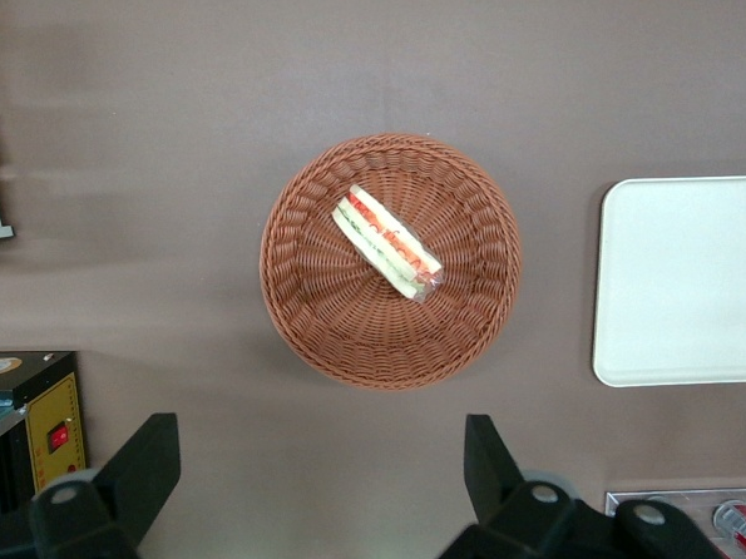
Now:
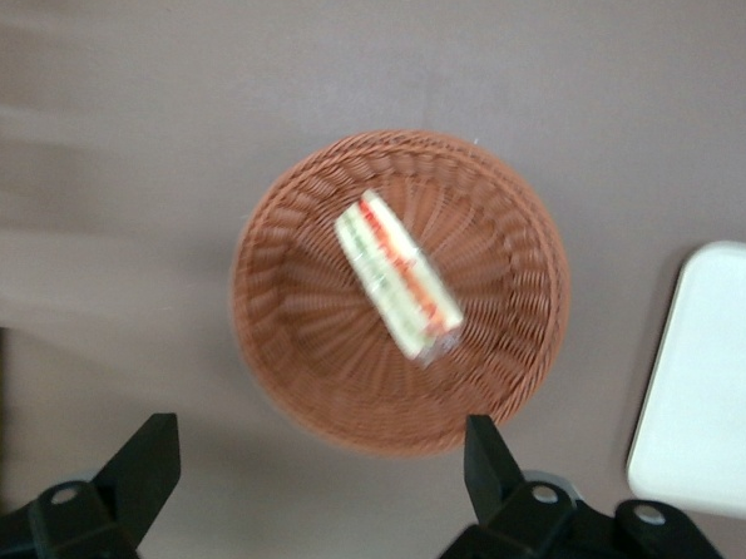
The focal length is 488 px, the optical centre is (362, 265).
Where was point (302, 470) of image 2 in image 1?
[339, 421]
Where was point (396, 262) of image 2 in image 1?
[386, 233]
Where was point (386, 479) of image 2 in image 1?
[408, 414]
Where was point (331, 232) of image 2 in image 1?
[330, 223]
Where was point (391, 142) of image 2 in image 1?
[365, 145]
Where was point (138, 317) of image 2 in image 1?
[185, 321]
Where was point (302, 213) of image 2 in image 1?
[305, 213]
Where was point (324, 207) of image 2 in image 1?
[320, 205]
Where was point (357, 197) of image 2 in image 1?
[345, 192]
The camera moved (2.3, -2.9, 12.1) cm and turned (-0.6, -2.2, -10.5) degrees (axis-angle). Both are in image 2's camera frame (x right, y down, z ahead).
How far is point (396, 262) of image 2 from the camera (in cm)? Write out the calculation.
Match in image 1: (386, 233)
Lens distortion: small
With the camera's turn undone = (386, 233) rotated by (0.6, 2.2, 10.5) degrees = (411, 234)
Disparity in y = 234 - 262 = -28 px
Pixels from centre = 234 - 265 = -31 px
Depth = (focal length * move down - pixels from centre * move ahead) / disparity = (488 * (-2.9) - (-31) * 12.1) / (-28) = (-1415.2 - (-375.1)) / (-28) = -1040.1 / (-28) = 37.1 cm
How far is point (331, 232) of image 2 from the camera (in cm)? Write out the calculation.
Match in image 1: (330, 223)
Lens distortion: small
With the camera's turn undone = (330, 223) rotated by (0.6, 2.2, 10.5) degrees = (357, 215)
Disparity in x = 357 - 331 = 26 px
Pixels from centre = 357 - 362 = -5 px
Depth = (focal length * move right - pixels from centre * move ahead) / disparity = (488 * 2.3 - (-5) * 12.1) / 26 = (1122.4 - (-60.5)) / 26 = 1182.9 / 26 = 45.5 cm
